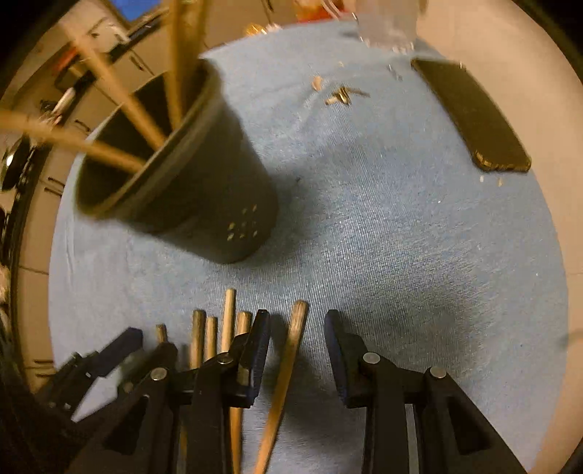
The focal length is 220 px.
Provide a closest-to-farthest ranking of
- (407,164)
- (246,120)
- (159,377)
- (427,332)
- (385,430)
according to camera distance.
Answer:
(385,430)
(159,377)
(427,332)
(407,164)
(246,120)

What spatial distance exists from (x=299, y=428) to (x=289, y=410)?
15mm

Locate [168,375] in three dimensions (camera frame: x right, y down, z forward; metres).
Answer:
(-0.050, 0.046, 0.069)

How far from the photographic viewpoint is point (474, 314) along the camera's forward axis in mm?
104

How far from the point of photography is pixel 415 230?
12.2 cm

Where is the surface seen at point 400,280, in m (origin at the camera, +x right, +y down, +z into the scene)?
(0.061, 0.013, 0.119)

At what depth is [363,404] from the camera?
63mm

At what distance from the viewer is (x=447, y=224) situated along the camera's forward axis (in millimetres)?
119

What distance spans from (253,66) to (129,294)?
0.890 feet

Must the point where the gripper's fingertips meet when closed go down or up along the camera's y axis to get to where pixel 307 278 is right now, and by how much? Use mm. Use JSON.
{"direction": "up", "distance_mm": 25}

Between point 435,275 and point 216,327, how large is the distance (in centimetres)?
14.0

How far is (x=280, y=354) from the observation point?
12.2 centimetres

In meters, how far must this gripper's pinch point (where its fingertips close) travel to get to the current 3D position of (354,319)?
0.034

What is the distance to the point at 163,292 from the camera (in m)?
0.147

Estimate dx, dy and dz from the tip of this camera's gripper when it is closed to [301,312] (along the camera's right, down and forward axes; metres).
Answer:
(0.002, -0.006, -0.007)

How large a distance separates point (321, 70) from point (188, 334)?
0.854 feet

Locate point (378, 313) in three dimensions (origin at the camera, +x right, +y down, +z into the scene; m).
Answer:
(0.047, 0.032, 0.118)

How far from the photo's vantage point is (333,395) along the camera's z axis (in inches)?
4.43

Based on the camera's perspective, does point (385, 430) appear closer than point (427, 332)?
Yes

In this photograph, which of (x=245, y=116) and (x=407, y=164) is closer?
(x=407, y=164)

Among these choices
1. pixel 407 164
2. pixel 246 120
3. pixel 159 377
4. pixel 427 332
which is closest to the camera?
pixel 159 377

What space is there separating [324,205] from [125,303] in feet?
0.603

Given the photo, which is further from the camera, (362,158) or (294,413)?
(362,158)

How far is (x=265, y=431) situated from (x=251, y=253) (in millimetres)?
116

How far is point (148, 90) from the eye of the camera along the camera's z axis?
0.055m

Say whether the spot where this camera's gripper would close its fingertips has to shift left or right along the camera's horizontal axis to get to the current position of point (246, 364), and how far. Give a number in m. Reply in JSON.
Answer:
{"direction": "left", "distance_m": 0.020}

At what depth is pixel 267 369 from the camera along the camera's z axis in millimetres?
122
